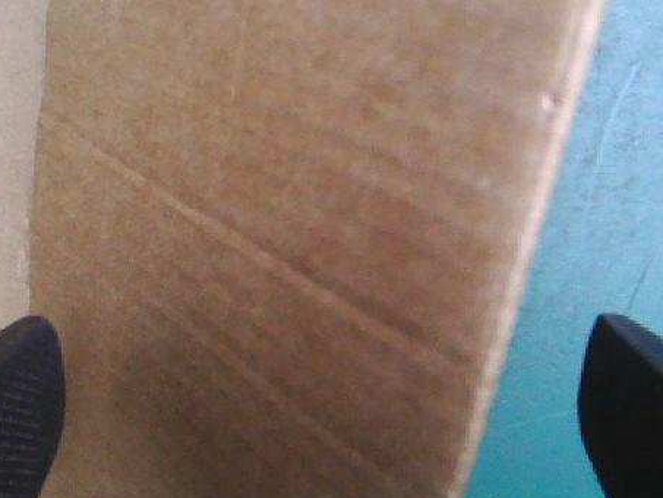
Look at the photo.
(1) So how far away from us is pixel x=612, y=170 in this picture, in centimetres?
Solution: 17.9 cm
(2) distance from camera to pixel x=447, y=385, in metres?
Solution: 0.080 m
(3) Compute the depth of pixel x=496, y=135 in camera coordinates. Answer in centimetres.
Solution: 7.2 cm
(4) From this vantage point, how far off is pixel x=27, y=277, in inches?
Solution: 7.4 in
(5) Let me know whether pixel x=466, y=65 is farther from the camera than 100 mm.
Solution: no
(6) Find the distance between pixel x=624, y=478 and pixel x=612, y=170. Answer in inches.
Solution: 3.5 in
